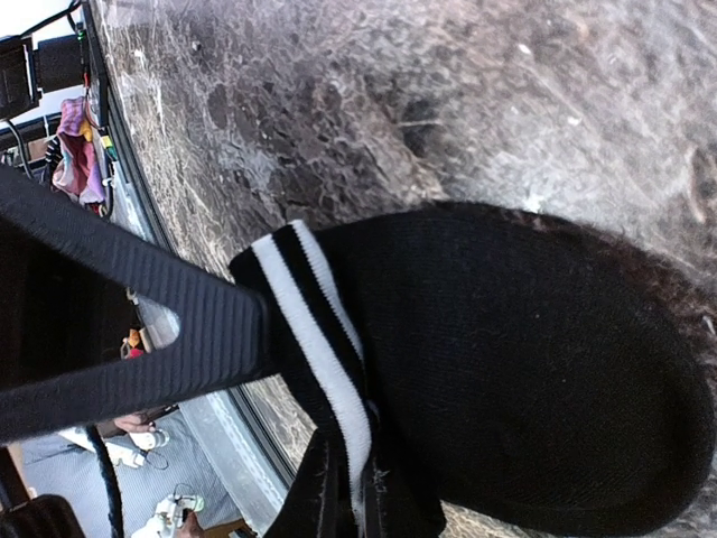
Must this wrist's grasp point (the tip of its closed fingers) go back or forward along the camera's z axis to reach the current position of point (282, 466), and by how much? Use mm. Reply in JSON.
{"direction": "forward", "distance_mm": 117}

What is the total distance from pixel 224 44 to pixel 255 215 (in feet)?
0.185

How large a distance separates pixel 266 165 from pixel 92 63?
0.358m

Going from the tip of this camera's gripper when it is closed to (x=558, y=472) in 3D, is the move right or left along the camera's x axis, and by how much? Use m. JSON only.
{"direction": "right", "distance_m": 0.038}

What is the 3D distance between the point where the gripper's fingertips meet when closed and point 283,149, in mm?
84

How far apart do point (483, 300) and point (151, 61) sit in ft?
0.649

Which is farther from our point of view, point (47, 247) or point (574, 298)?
point (47, 247)

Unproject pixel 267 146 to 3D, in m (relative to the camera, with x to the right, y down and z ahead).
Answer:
(-0.022, -0.034, 0.100)

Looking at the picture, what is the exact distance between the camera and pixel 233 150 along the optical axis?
4.61 inches

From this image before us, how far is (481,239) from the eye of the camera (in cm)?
5.9

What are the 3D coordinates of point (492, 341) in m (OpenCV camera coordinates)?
(0.025, 0.012, 0.061)

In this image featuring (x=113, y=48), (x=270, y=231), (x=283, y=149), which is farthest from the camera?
(x=113, y=48)

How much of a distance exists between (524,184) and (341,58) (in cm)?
4.4

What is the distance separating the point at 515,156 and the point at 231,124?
9.3 cm

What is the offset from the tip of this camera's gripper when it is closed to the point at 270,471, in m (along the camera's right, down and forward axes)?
(-0.053, 0.086, 0.140)

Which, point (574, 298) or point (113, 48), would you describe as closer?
point (574, 298)

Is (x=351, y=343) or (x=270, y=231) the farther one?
(x=270, y=231)

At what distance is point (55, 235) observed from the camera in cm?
6.4

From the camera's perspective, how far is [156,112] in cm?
17.7

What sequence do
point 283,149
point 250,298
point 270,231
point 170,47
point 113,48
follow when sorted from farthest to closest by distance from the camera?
point 113,48 → point 170,47 → point 270,231 → point 283,149 → point 250,298

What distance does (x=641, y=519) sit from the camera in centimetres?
4.4

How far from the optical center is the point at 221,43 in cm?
10.2

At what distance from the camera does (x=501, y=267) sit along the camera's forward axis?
58mm

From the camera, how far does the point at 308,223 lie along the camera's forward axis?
9.7 cm

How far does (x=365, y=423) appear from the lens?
2.89 inches

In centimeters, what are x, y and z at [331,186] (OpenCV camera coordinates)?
(-0.4, -1.9, 8.5)
